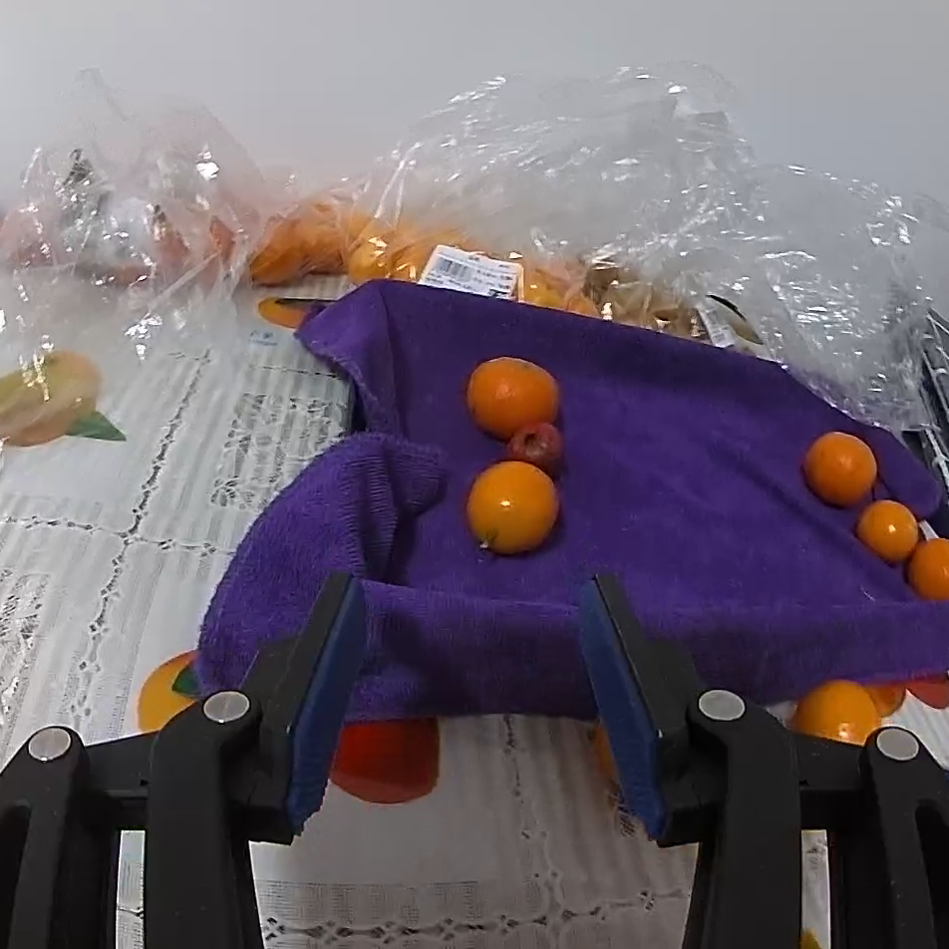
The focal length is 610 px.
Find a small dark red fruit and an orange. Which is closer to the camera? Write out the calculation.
Small dark red fruit: pixel (534, 445), depth ≈ 25.1 cm
Orange: pixel (512, 507), depth ≈ 20.6 cm
Comparison: 20.6 < 25.1
Closer to the camera: orange
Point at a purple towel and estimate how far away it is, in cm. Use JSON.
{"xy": [684, 494], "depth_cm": 27.6}
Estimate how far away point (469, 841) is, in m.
0.132
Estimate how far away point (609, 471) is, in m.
0.278
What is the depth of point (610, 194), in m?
0.417
